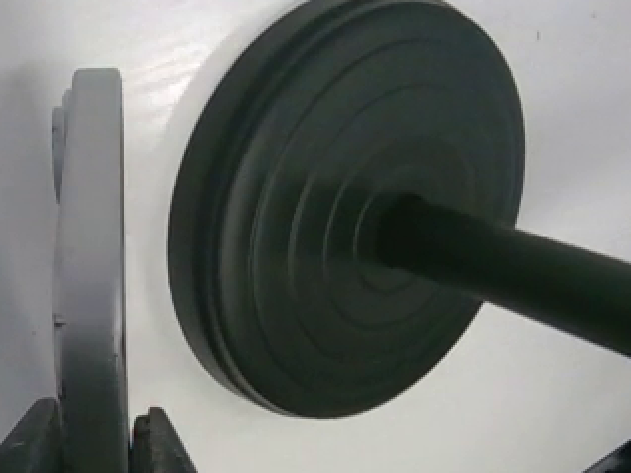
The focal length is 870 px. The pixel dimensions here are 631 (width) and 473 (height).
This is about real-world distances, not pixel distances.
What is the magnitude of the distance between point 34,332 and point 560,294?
0.362 feet

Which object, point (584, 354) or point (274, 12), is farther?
point (584, 354)

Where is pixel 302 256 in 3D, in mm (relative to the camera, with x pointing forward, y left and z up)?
(215, 4, -5)

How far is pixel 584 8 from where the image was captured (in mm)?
285

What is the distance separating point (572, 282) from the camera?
0.188 m

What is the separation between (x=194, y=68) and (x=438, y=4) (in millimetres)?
66

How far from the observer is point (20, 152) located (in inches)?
6.70

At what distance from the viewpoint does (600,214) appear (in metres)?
0.326

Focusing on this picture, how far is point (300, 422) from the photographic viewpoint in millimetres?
251

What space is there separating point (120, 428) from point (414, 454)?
20.7cm

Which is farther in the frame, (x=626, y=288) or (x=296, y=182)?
(x=296, y=182)

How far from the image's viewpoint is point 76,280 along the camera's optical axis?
0.100 metres

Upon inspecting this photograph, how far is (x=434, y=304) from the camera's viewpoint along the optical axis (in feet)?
0.823

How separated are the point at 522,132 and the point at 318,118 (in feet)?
0.246

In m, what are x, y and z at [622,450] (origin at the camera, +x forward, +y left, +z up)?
(0.401, -0.130, -0.094)

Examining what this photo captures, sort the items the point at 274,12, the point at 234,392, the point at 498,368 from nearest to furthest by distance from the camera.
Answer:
the point at 274,12, the point at 234,392, the point at 498,368

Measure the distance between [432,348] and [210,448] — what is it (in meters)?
0.071

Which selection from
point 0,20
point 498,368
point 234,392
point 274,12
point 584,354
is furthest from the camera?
point 584,354

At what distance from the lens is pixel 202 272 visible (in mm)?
201

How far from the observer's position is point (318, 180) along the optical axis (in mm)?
211

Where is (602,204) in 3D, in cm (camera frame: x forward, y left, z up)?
(32.6, -9.6, 1.0)

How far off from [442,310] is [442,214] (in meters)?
0.044

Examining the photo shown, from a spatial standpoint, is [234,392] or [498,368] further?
[498,368]
